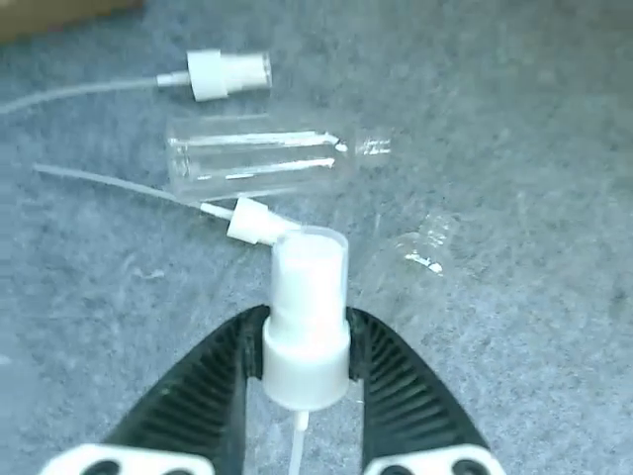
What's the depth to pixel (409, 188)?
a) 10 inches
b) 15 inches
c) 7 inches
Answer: a) 10 inches
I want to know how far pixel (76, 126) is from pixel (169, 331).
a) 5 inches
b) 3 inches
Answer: a) 5 inches
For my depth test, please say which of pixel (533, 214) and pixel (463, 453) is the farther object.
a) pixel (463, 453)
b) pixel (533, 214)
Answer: b) pixel (533, 214)
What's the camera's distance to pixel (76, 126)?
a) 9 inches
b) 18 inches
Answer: a) 9 inches
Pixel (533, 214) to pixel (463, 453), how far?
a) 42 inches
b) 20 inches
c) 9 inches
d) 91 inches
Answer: c) 9 inches
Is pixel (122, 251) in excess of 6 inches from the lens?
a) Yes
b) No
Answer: a) Yes
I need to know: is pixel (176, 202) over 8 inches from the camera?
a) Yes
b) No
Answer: a) Yes
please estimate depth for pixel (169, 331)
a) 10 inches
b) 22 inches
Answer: a) 10 inches
